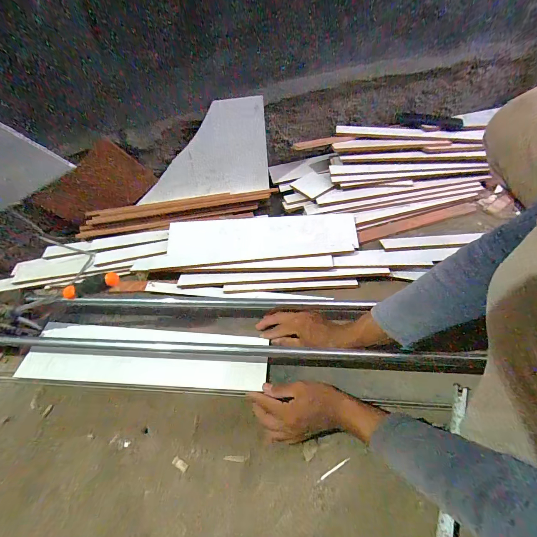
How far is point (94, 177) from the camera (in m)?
0.767
